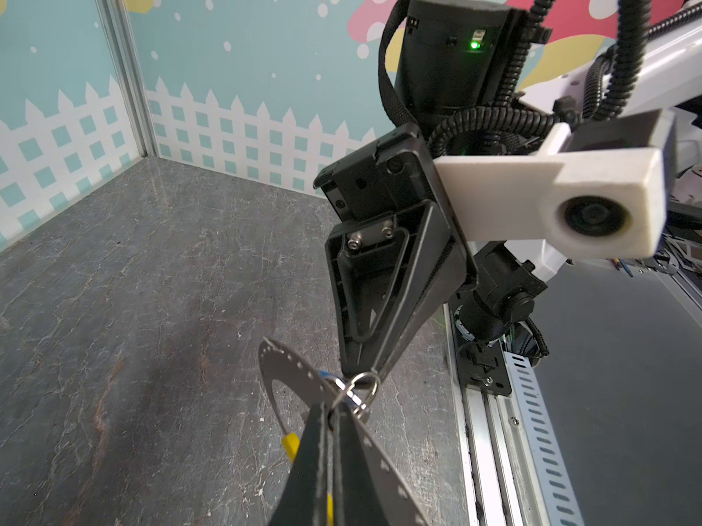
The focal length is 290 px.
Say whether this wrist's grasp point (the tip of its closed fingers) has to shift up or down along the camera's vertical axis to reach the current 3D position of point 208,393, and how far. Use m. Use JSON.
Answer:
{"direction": "down", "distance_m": 0.098}

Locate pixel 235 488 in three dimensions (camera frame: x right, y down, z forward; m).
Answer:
(-0.116, 0.211, 0.292)

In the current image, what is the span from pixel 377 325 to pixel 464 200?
78 millimetres

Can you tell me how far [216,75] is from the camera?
0.591 meters

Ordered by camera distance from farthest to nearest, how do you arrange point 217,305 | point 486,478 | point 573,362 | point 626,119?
1. point 573,362
2. point 217,305
3. point 486,478
4. point 626,119

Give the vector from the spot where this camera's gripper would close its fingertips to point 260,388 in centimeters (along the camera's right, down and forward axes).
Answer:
(-10.5, 9.7, 26.7)

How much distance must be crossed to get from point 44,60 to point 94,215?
0.804 ft

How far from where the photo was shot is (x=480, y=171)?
140 mm

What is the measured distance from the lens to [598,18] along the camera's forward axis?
0.493 metres

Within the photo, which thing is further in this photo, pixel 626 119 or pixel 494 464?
pixel 494 464

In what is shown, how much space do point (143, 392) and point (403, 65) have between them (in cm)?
40.0

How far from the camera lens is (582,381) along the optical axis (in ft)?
1.550

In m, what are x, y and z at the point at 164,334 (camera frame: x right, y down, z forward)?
(-0.253, 0.090, 0.381)

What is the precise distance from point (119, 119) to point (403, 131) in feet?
2.494

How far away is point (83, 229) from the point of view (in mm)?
475

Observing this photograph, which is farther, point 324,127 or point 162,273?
point 324,127

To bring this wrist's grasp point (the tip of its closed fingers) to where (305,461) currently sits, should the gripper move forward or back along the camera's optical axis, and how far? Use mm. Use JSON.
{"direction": "back", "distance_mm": 25}

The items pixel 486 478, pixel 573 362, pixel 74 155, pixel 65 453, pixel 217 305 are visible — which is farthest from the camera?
pixel 74 155

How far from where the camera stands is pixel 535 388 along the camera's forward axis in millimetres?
447

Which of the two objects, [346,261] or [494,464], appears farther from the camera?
[494,464]

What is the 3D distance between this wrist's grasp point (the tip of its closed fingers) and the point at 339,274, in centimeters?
7.4

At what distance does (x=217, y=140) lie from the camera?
67.8cm

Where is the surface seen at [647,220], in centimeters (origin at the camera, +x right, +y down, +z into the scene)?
(10.2, -1.4, 11.0)

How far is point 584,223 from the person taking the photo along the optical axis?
0.124m

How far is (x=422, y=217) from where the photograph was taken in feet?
0.458

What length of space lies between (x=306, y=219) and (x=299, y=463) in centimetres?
56.7

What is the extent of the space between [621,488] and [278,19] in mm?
817
